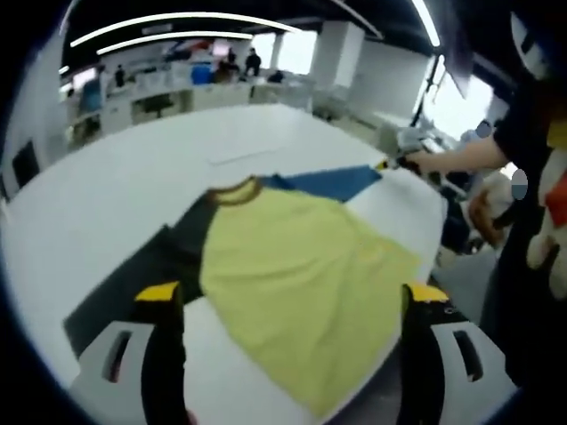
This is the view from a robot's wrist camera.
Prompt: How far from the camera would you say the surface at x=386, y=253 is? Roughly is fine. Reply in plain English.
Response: From where the picture was taken, the surface at x=386, y=253 is about 14 in away.

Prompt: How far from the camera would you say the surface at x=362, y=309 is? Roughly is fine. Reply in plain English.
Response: From where the picture was taken, the surface at x=362, y=309 is about 10 in away.

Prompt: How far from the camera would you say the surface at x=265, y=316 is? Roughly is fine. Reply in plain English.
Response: From where the picture was taken, the surface at x=265, y=316 is about 9 in away.

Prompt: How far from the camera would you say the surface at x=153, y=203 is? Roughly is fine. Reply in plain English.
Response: From where the picture was taken, the surface at x=153, y=203 is about 14 in away.

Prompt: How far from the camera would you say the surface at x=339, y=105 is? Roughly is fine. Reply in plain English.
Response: From where the picture was taken, the surface at x=339, y=105 is about 117 in away.

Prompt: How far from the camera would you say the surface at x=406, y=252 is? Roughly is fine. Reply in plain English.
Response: From where the picture was taken, the surface at x=406, y=252 is about 14 in away.

